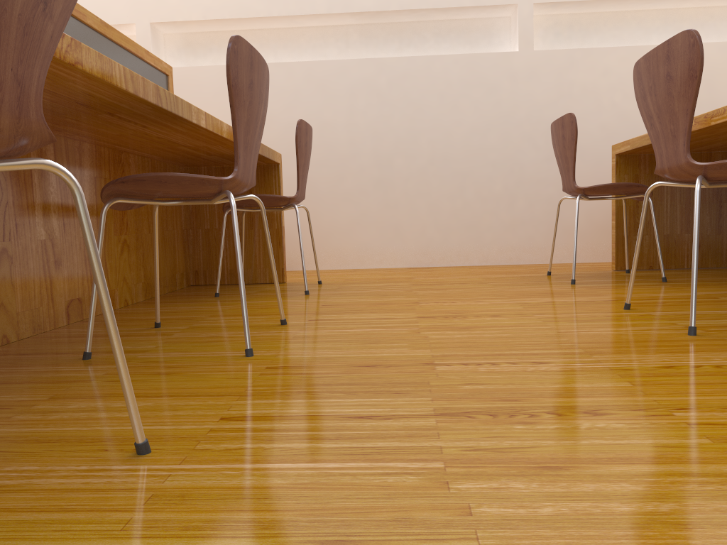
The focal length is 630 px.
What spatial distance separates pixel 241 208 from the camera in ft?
8.47

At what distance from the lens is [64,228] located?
1.87 metres

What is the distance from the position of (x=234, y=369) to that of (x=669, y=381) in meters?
0.78

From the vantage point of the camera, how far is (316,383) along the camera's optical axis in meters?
1.10

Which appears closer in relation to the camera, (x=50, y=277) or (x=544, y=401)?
(x=544, y=401)

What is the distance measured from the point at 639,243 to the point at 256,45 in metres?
2.84

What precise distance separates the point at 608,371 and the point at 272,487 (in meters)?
0.70

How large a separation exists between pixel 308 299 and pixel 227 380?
1.16m

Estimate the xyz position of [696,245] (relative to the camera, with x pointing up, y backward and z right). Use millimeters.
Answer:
(62, -1437, 759)

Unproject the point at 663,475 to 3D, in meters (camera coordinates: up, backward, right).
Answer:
(-0.22, -0.67, 0.32)

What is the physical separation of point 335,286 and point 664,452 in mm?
2074

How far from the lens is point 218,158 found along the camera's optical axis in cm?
261

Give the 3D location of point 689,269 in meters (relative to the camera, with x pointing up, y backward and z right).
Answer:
(0.02, -3.02, 1.56)

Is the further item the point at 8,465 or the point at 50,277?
the point at 50,277

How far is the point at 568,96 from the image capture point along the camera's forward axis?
11.7ft

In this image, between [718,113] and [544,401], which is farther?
[718,113]

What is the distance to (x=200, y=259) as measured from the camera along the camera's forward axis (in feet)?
9.76

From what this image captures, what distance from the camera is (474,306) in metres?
1.98

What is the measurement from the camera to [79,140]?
6.43 ft

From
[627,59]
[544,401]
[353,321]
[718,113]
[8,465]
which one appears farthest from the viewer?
[627,59]

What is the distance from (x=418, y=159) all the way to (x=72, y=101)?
2.49 meters

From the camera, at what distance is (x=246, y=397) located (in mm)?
1026

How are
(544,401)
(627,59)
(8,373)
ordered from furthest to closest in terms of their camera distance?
(627,59) → (8,373) → (544,401)
